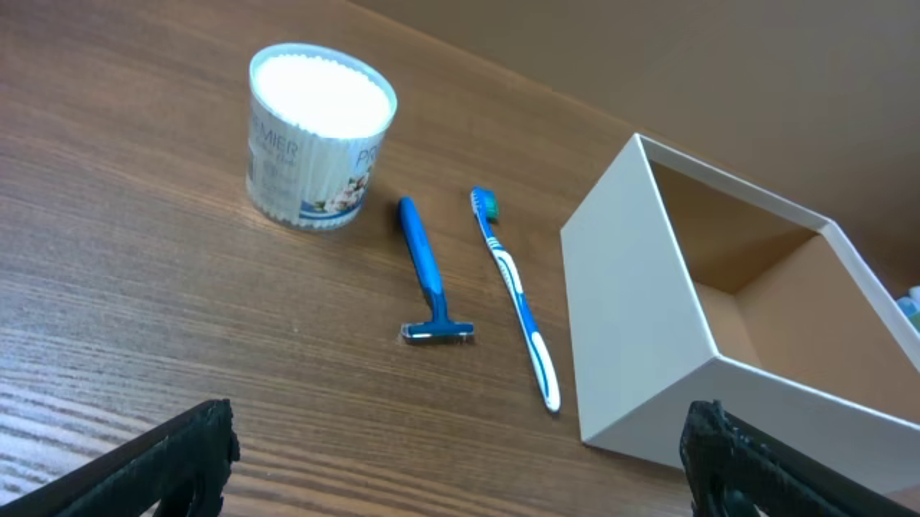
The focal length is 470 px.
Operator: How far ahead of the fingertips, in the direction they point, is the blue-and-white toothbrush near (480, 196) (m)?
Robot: about 0.280 m
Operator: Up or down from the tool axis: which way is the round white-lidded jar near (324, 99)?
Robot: up
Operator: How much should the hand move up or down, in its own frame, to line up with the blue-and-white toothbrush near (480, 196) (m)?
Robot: 0.044 m down
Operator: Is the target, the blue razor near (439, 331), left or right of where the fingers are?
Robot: left
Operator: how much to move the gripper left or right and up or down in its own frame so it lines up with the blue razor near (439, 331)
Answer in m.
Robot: 0.013 m left, then 0.083 m down
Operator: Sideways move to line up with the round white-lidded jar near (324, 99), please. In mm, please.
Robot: 75 mm left
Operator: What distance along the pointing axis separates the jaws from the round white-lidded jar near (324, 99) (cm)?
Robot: about 19.5 cm
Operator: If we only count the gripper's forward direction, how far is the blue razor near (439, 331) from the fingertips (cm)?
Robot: about 15.2 cm
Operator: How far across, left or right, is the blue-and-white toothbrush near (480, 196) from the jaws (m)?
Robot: 0.015 m right
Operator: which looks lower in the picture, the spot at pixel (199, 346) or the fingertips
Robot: the fingertips
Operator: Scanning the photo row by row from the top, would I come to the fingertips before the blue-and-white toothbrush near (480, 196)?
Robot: no
